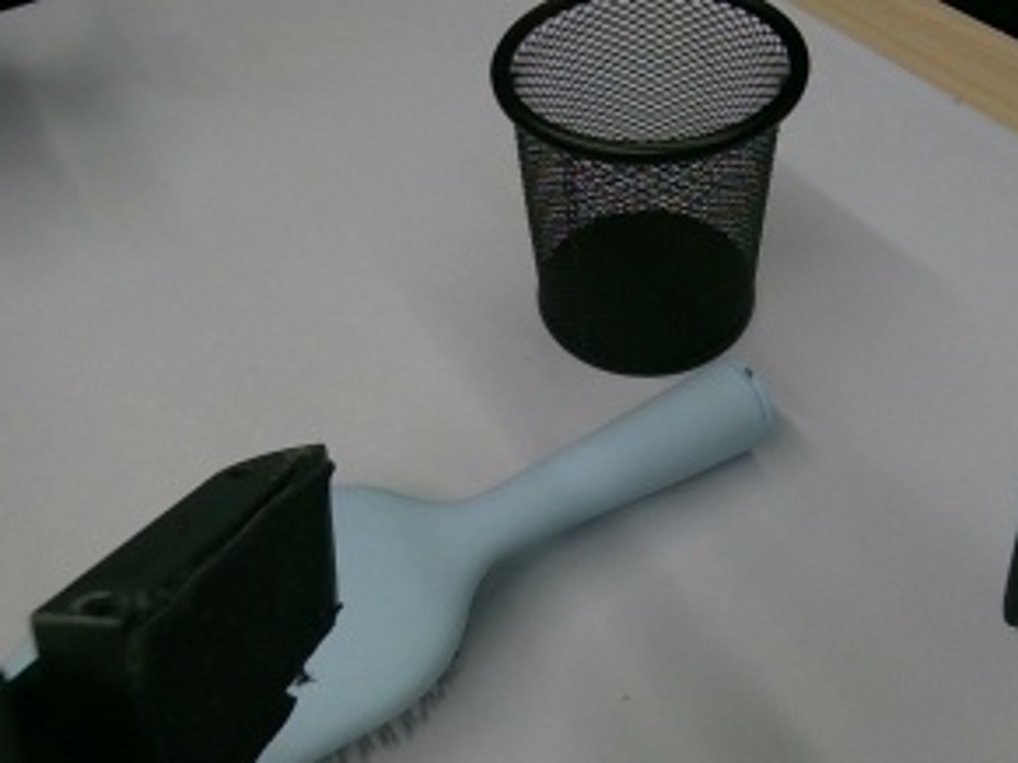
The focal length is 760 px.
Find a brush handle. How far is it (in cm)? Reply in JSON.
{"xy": [704, 421], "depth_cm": 23.3}
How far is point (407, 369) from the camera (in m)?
0.28
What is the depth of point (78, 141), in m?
0.38
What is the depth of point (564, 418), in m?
0.27
